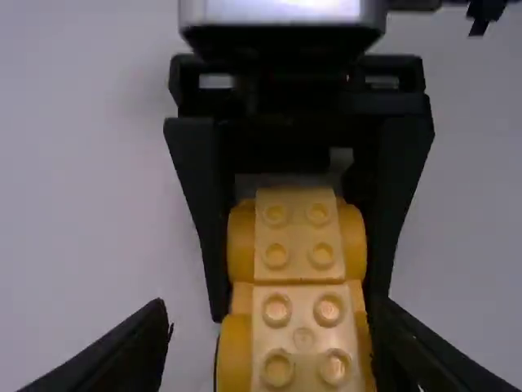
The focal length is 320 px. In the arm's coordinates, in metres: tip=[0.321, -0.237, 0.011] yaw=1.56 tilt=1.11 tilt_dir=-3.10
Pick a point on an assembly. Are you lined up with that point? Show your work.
Assembly: at (298, 282)
Spot straight below the gripper: (271, 319)
Offset right in the image ≈ 0.009 m
Offset up in the image ≈ 0.012 m
Image right, in the arm's axes = (cos(yaw), sin(yaw)) = (cos(1.56), sin(1.56)) = (0.011, 1.000)
Image up, in the arm's axes = (-sin(yaw), cos(yaw)) = (-1.000, 0.011)
Move = offset right · image right + offset up · image up = 0.009 · (0.011, 1.000) + 0.012 · (-1.000, 0.011) = (-0.012, 0.009) m
Target = tip + move = (0.321, -0.237) + (-0.012, 0.009) = (0.309, -0.228) m
Distance to move = √((-0.012)² + 0.009²) = 0.015 m
Lined up (within 0.02 m)? 0.015 < 0.02, so yes
